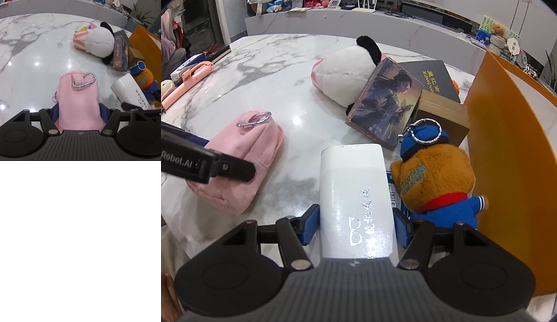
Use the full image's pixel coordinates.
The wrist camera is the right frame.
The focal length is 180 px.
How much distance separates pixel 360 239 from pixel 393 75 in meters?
0.169

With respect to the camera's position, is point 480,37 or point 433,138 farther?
point 480,37

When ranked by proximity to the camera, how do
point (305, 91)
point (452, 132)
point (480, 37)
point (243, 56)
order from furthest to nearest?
point (480, 37), point (243, 56), point (305, 91), point (452, 132)

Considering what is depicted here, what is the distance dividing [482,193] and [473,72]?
1.587 meters

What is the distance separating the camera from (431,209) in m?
0.123

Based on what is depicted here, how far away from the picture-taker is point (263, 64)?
0.347 meters

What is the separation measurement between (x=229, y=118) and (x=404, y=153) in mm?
267

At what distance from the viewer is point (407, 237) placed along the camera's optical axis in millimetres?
92

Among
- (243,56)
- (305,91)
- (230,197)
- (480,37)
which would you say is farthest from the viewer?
(480,37)

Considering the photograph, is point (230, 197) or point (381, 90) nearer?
point (230, 197)

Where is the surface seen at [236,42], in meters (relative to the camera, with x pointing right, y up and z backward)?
(-0.484, 0.511, -0.502)

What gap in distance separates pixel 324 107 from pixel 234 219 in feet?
0.633

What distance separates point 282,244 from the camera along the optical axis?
0.069 meters

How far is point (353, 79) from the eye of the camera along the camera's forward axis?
0.669 feet

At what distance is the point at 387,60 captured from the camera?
181 millimetres

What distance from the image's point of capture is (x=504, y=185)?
0.413 feet

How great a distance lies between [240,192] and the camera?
0.477 ft

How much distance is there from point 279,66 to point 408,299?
434mm

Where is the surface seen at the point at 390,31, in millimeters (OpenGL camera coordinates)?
(337, 1288, -1375)

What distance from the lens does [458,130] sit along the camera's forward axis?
0.168 m

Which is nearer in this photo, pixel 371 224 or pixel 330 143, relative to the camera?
pixel 371 224

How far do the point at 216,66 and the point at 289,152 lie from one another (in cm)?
46.7

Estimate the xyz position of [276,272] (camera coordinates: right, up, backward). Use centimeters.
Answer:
(-2.6, -3.4, -5.0)
